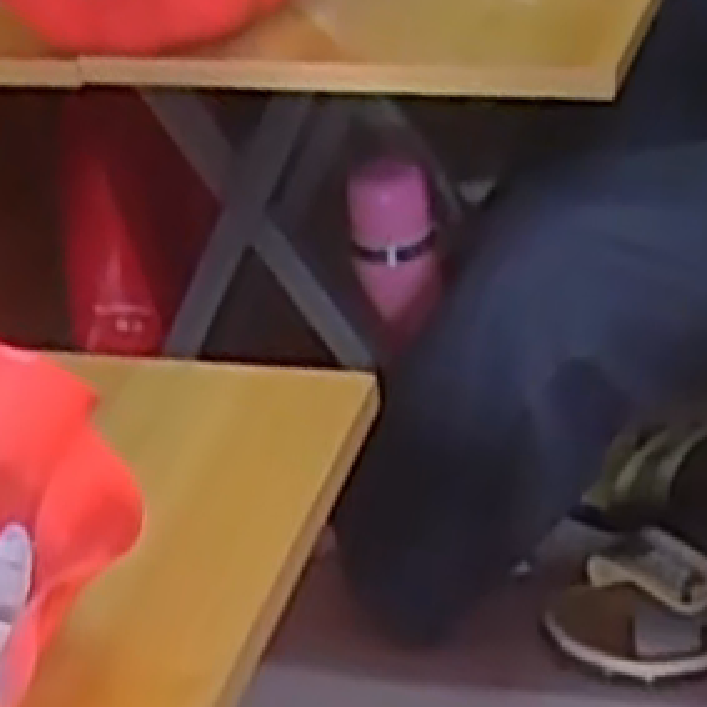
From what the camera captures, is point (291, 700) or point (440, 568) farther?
point (440, 568)

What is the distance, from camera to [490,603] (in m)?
1.234

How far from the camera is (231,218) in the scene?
47.03 inches

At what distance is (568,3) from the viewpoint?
1072 millimetres

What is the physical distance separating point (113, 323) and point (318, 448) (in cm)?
90.5

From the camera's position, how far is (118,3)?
0.854 m

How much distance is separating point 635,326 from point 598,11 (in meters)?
0.255

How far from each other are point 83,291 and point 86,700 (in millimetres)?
1134

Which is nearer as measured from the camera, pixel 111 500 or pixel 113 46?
pixel 111 500

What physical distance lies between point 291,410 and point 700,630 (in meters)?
0.577

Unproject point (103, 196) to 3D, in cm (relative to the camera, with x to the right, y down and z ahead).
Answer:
(-21.8, -13.7, 146.4)

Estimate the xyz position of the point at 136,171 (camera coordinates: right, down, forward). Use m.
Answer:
(-0.186, -0.156, 1.435)

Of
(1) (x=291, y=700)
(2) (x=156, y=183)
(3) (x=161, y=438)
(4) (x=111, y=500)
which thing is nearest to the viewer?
(4) (x=111, y=500)

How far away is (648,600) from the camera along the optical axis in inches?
46.12

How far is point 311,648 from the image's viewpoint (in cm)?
117.3

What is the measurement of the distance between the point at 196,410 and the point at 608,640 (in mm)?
576

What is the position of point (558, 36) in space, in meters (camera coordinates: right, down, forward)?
(0.132, -0.205, 1.096)

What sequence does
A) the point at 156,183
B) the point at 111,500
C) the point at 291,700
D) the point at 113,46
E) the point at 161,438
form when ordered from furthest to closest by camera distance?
the point at 156,183, the point at 291,700, the point at 113,46, the point at 161,438, the point at 111,500

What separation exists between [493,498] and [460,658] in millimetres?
150

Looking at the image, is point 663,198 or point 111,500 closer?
point 111,500

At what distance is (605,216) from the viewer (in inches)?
36.53

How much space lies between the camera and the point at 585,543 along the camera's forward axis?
126.3 cm

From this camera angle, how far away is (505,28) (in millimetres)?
1061
